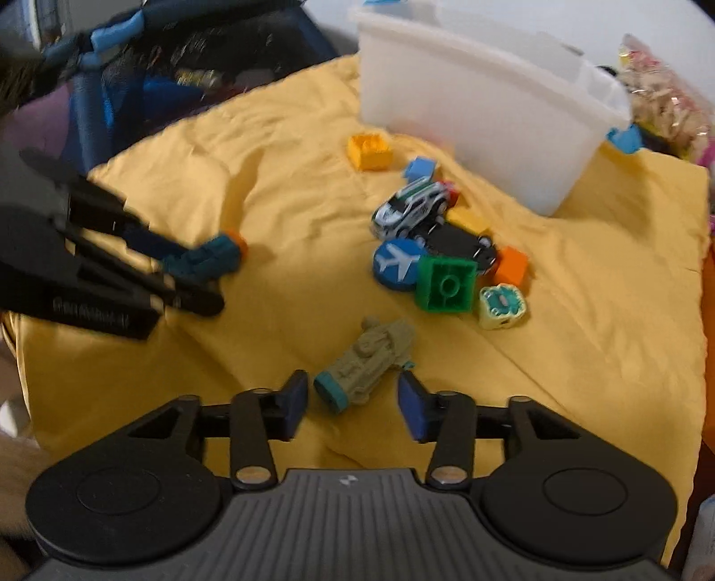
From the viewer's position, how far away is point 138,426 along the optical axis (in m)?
0.066

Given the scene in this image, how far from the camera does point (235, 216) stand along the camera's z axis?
0.225 metres

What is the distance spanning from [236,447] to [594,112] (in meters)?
0.277

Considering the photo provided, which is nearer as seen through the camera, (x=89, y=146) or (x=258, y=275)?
(x=258, y=275)

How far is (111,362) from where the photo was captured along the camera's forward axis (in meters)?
0.158

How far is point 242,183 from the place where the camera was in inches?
9.51

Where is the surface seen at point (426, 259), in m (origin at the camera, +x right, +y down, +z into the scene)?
(0.041, -0.025, 0.191)

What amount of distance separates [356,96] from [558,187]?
256 millimetres

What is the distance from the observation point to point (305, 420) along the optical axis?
0.509 feet

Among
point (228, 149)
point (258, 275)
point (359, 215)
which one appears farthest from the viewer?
point (228, 149)

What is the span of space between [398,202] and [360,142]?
3.60 inches

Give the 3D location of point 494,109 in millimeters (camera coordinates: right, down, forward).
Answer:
(116, -162, 228)

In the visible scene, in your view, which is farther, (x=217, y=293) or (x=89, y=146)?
(x=89, y=146)

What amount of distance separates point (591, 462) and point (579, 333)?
18.2 cm

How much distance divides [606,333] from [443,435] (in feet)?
0.692

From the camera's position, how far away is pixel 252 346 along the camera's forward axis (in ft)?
0.581

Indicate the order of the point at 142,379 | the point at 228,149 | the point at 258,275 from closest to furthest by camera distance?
the point at 142,379, the point at 258,275, the point at 228,149

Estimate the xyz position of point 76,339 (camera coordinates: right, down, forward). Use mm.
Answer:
(-183, 25, 160)

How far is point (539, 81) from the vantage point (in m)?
0.174

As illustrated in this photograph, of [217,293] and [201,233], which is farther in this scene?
[201,233]

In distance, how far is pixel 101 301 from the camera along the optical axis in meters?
0.092

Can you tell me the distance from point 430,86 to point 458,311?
0.208m

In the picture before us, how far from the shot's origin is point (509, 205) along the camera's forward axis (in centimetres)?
26.6
